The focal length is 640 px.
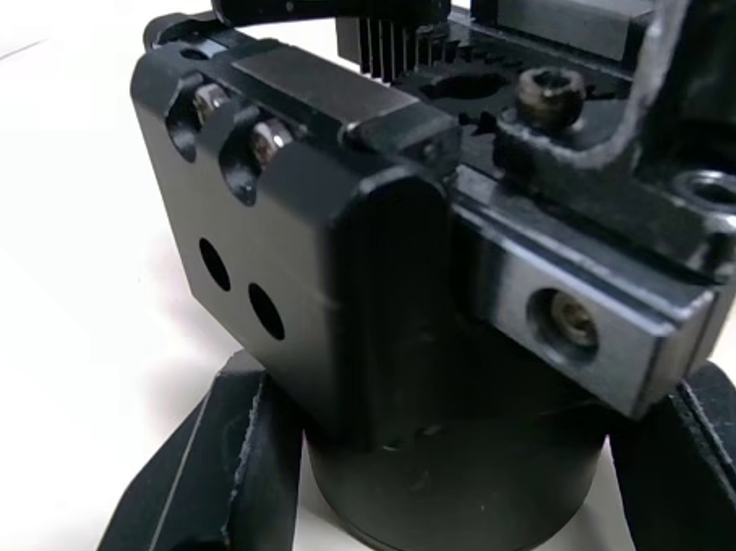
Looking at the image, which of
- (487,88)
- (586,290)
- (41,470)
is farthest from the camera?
(41,470)

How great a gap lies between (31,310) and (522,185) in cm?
11.2

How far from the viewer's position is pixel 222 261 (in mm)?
68

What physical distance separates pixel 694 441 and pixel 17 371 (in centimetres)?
11.4

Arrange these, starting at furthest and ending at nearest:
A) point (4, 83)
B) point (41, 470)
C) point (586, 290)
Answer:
point (4, 83) > point (41, 470) > point (586, 290)

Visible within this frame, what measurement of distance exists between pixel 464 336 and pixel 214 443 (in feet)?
0.091

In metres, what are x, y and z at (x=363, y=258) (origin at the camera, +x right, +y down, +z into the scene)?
(0.000, -0.001, 0.053)

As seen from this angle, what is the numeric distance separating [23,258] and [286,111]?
0.111 metres

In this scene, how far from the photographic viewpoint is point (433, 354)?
60mm

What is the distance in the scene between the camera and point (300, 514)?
92 mm

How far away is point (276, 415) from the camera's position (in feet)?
0.239

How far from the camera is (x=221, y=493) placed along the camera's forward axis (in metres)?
0.061

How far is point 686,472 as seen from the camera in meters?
0.064

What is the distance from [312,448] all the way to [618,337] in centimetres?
4.8

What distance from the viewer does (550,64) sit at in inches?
2.71

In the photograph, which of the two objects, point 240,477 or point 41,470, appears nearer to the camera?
point 240,477

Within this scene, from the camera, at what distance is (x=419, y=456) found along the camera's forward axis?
0.240 feet

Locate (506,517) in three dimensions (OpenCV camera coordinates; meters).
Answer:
(0.017, 0.030, 0.077)

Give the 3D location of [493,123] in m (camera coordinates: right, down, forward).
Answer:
(0.013, -0.016, 0.066)

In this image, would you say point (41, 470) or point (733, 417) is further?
point (41, 470)

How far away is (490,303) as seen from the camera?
0.184 feet

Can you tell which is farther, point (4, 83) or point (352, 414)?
point (4, 83)

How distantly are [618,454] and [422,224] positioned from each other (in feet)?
0.154
